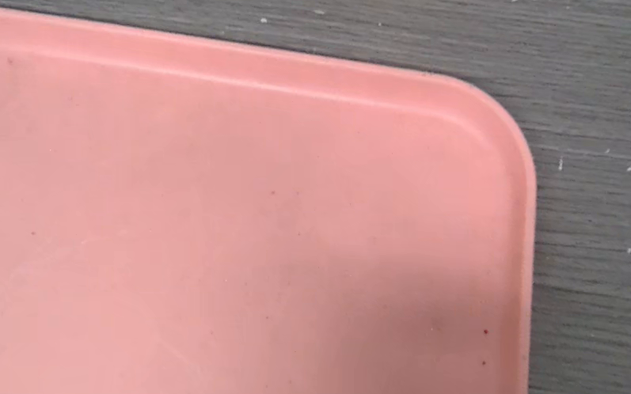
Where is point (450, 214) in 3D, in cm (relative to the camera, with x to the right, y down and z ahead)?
(4.5, 0.5, 17.1)

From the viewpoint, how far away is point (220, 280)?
0.172m

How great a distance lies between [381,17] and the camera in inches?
7.83

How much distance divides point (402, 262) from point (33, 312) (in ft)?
0.381

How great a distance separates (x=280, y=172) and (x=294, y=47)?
0.048m

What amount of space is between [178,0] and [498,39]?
12.3 centimetres

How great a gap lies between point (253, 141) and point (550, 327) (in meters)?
0.113

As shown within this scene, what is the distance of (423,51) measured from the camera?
19.3 cm

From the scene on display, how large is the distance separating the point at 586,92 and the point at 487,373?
0.326 feet

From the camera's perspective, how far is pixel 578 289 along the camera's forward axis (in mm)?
161

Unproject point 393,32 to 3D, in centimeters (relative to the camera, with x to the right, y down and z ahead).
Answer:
(3.0, -5.8, 19.6)

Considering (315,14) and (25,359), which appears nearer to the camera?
(25,359)

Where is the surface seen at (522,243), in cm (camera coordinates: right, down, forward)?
(6.4, 1.3, 15.7)

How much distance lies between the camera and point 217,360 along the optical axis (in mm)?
165

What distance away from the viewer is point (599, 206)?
169 millimetres

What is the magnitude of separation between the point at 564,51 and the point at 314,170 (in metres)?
0.101

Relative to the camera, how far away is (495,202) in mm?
170

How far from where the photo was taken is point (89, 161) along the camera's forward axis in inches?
7.48

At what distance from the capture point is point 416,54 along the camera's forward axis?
193 millimetres
